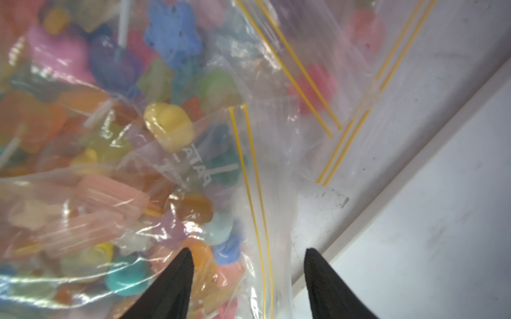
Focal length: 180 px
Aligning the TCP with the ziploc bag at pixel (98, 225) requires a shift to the left.
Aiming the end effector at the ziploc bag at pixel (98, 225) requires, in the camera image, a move up.
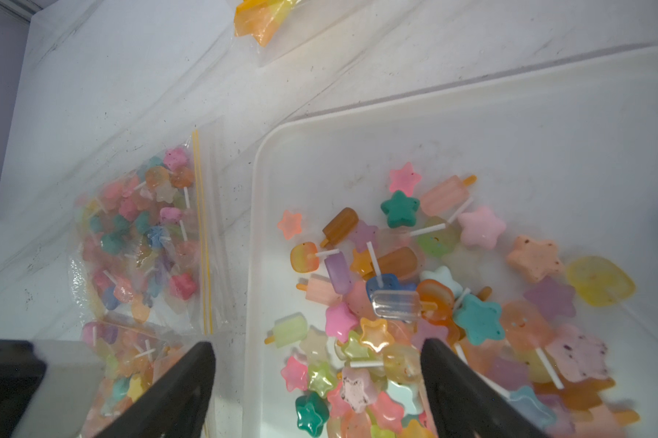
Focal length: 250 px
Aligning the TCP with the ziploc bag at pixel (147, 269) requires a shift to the left.
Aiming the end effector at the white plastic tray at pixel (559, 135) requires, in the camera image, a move up.
